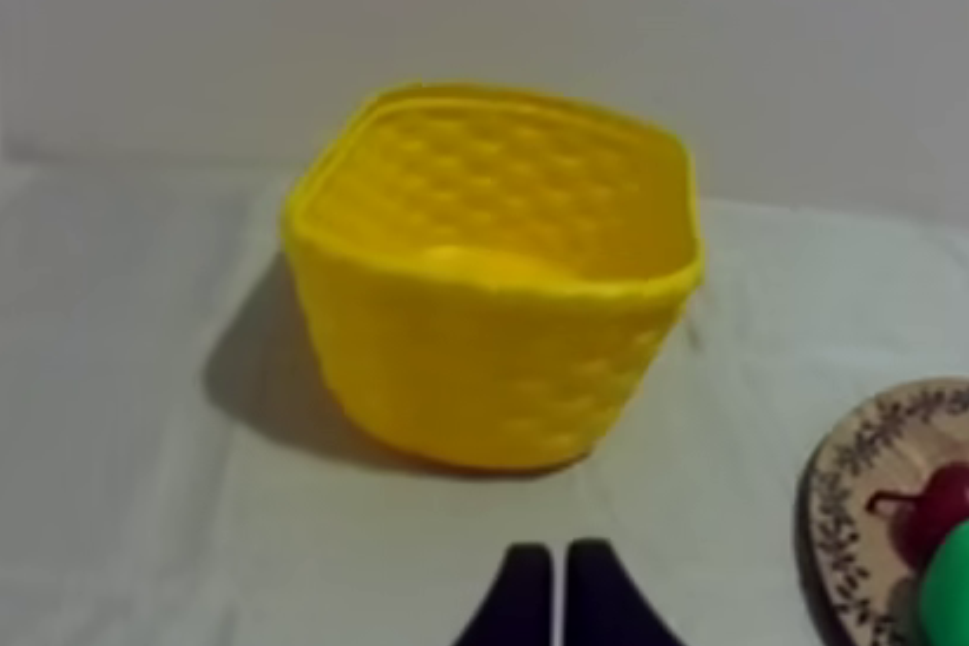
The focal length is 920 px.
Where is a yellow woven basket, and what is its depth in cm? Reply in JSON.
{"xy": [493, 241], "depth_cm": 59.5}
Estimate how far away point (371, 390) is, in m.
0.416
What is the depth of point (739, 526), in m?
0.435
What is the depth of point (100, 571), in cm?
35.9
